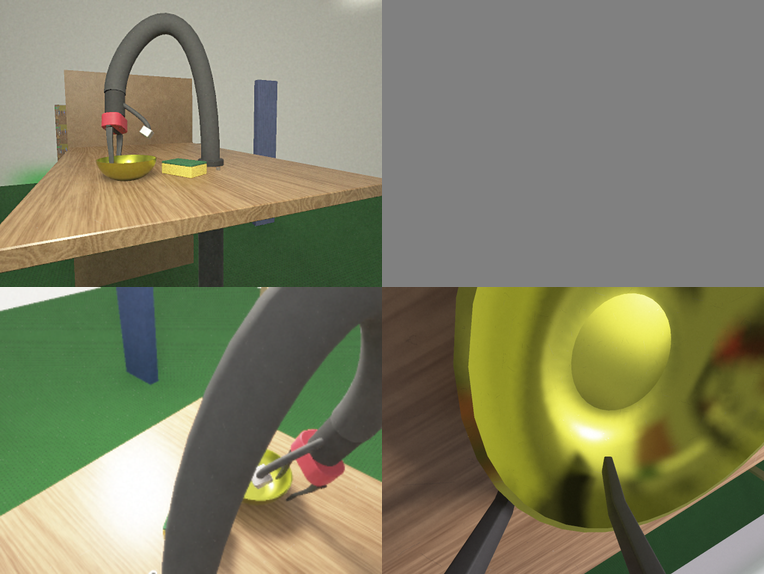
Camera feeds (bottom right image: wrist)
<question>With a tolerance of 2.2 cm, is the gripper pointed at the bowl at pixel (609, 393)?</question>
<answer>no</answer>
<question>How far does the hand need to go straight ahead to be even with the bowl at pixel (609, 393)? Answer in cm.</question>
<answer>2.9 cm</answer>
